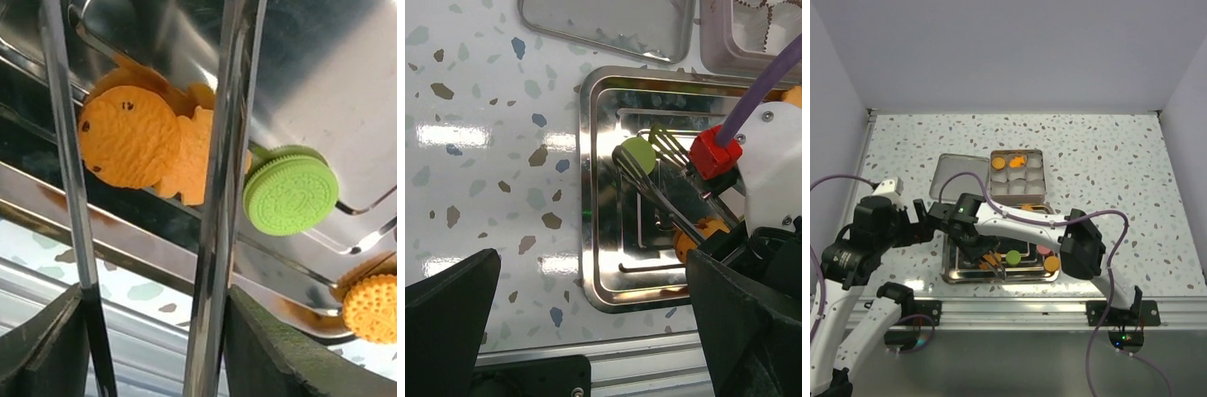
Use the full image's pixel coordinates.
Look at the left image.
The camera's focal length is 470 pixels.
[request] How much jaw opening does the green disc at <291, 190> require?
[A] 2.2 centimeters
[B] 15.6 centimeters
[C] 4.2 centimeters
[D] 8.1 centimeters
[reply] [C]
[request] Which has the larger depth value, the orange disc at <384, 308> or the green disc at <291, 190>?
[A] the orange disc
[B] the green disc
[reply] [A]
